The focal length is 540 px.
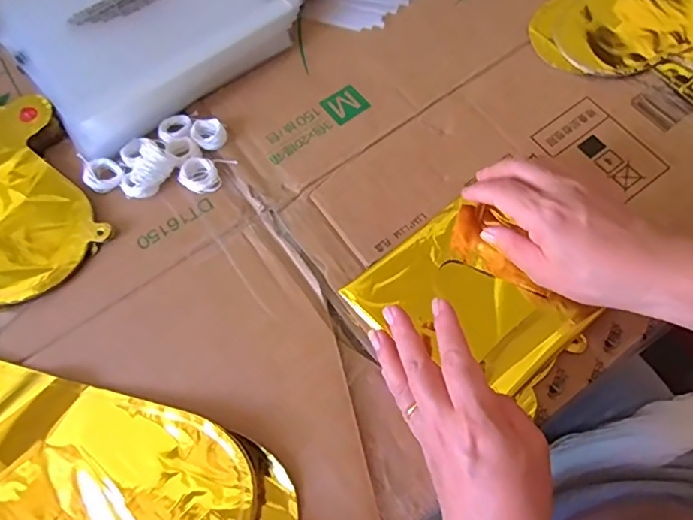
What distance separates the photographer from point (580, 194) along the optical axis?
12.66 inches

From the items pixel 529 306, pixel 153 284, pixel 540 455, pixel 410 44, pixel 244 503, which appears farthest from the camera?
pixel 410 44

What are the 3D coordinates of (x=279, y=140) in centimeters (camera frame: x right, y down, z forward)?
(-5.6, -10.1, 46.1)

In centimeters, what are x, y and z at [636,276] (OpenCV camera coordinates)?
(17.2, 1.0, 30.6)

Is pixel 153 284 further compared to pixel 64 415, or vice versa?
pixel 153 284

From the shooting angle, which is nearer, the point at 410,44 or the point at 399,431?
the point at 399,431

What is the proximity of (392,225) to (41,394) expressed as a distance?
0.272 m

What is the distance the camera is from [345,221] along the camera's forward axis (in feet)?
1.376

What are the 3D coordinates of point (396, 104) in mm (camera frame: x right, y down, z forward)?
(43, -133, 459)

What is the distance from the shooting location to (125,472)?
359 millimetres

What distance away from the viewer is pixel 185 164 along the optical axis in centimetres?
45.1

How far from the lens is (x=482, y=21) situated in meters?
0.499

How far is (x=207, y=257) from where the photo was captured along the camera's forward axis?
423mm

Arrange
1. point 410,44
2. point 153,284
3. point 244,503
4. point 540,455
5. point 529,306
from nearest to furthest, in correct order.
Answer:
point 540,455, point 244,503, point 529,306, point 153,284, point 410,44

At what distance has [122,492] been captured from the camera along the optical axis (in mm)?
353

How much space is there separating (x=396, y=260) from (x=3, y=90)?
42.6 cm

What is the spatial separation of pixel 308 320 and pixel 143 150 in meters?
0.198

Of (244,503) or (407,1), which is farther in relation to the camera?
(407,1)

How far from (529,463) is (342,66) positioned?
1.190 ft

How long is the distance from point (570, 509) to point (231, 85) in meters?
0.468

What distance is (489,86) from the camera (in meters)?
0.454

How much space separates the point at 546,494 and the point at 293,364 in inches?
7.12

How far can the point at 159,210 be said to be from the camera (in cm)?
44.7
